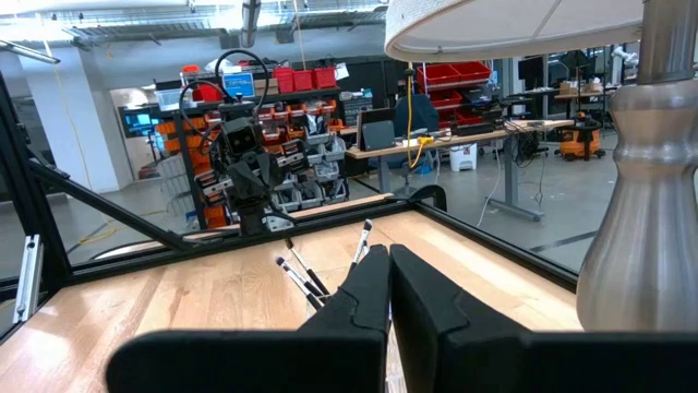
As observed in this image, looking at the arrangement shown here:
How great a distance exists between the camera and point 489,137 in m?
2.569

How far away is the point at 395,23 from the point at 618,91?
0.119 meters

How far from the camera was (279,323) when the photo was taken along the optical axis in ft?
1.480

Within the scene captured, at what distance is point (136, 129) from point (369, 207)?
5112mm

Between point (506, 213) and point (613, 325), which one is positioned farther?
point (506, 213)

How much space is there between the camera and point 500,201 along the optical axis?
10.357 feet

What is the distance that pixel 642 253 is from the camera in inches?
6.69

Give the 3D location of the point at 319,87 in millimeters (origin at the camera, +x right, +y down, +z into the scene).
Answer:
(-203, -710, 2277)

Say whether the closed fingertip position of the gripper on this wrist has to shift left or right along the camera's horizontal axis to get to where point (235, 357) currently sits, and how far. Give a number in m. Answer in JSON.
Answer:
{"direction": "left", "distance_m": 0.022}

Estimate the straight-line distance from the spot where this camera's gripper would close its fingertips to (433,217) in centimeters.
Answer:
66.2

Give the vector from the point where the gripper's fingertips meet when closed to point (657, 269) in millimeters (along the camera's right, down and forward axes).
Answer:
(134, 15, 57)

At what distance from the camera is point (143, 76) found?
4.746 metres

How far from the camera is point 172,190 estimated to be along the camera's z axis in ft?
8.599

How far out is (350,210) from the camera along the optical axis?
833 mm

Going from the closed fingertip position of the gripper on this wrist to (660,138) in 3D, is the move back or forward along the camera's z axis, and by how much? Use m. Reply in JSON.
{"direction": "forward", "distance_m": 0.051}

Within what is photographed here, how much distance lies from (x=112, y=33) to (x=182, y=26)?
820 mm

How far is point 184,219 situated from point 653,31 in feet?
9.817

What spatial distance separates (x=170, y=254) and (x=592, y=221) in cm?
291.5

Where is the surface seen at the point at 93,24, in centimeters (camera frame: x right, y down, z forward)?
(-293.7, -198.2, 400.6)

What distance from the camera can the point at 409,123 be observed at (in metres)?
2.571

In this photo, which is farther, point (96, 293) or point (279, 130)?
point (279, 130)

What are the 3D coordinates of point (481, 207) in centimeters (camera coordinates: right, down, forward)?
(117.2, 8.6, 316.9)

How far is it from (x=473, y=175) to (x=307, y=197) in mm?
2640

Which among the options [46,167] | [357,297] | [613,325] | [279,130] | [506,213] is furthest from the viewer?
[506,213]

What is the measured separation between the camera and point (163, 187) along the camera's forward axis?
2659 mm

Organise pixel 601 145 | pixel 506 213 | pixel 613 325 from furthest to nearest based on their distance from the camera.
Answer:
pixel 601 145, pixel 506 213, pixel 613 325

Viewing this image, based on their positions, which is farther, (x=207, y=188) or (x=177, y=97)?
(x=177, y=97)
